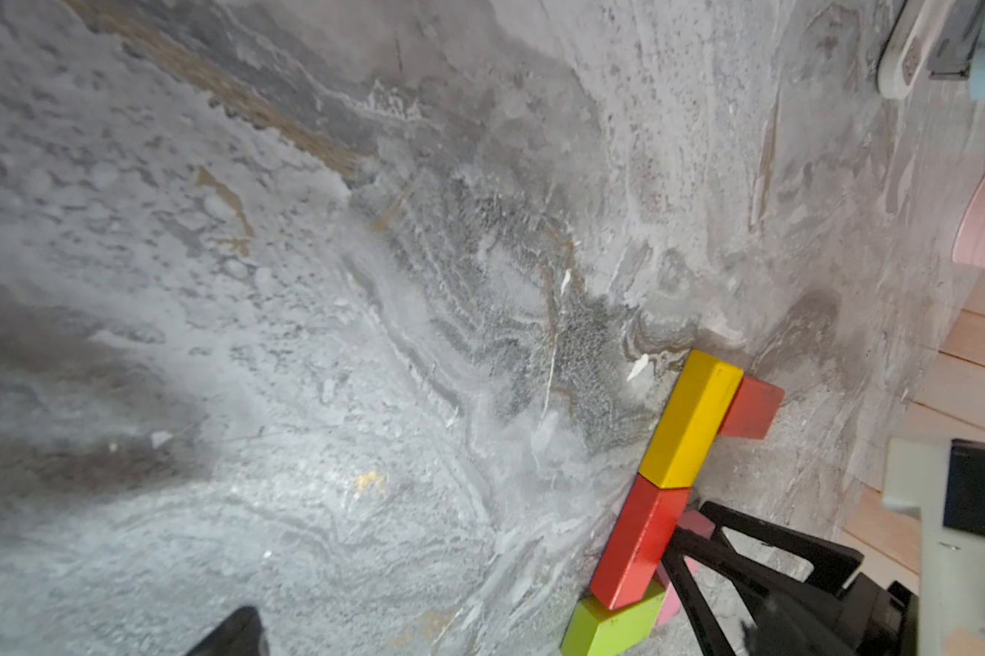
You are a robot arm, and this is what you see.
### Horizontal and vertical move so the jaws point at the lime green block at x=605, y=632? Say it as you would aloud.
right: four centimetres, down: fourteen centimetres

### Gripper aimed at the red block at x=654, y=506, within 4 centimetres? True or false?
false

### Operator question: is the yellow block at x=709, y=382 on the right of the gripper? True or false?
true

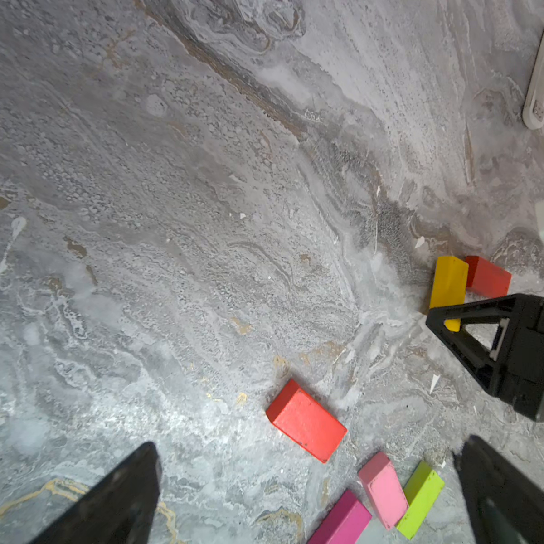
### Horizontal and vertical move so the jaws point at the lime green rectangular brick at x=425, y=484? Say it as you would aloud.
right: eleven centimetres, down: twenty centimetres

### Operator question: is the light pink block at x=377, y=474 on the right of the gripper? True or false?
true

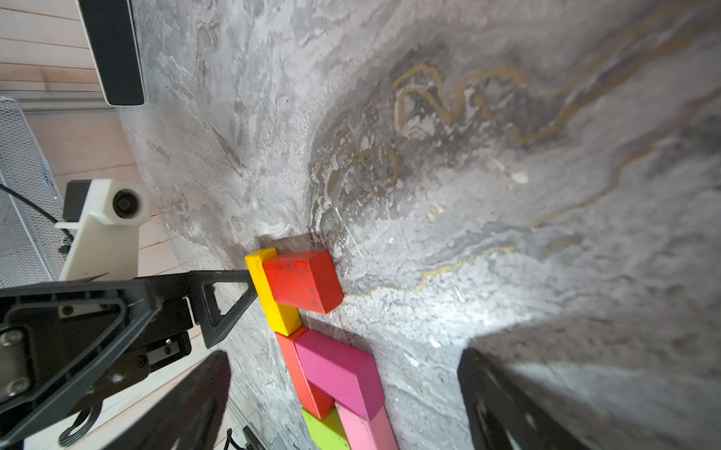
### Horizontal and vertical move so the jaws point at the magenta brick at x=341, y=369? Say it as you would aloud.
left: zero centimetres, down: four centimetres

### Operator question: is the lime green brick at x=326, y=430 on the right of the gripper? True or false?
false

